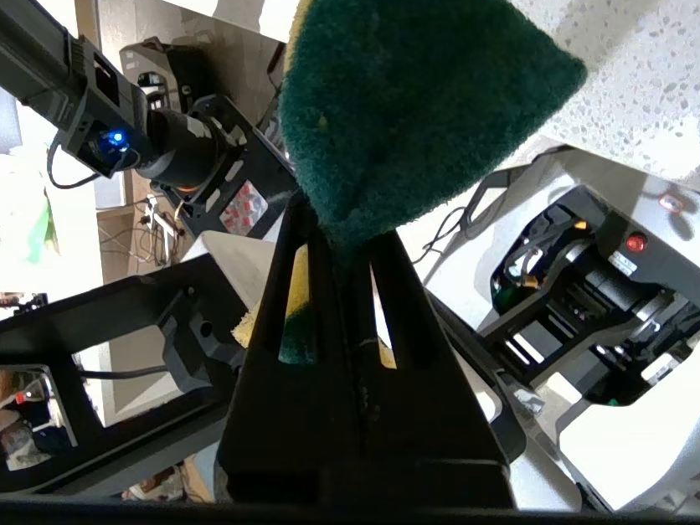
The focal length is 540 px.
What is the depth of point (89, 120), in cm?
50.1
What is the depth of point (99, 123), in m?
0.51
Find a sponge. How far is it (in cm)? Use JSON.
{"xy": [406, 73], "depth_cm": 9.8}
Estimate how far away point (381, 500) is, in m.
0.07
